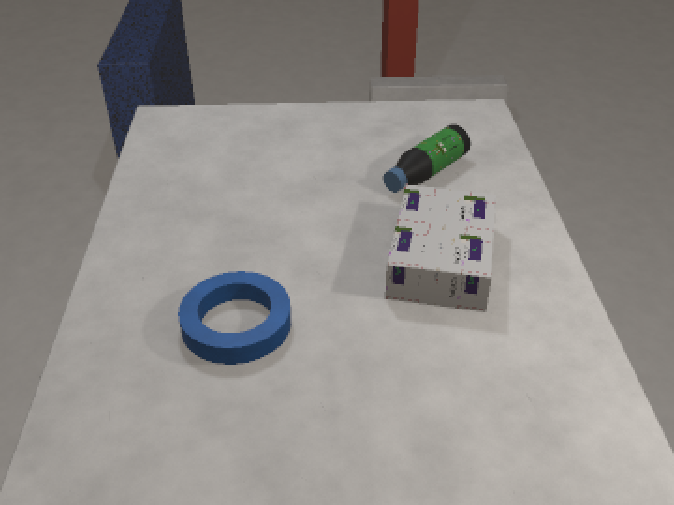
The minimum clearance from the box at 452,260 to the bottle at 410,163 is 1.4 inches.
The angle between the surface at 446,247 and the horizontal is 0°.
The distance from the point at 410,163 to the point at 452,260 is 8.4 inches.
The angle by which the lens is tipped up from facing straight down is 51°.
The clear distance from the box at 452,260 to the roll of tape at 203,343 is 4.1 inches.
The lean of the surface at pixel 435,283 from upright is 0°.
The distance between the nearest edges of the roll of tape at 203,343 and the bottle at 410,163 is 9.3 inches.
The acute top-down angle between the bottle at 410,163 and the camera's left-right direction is 48°.
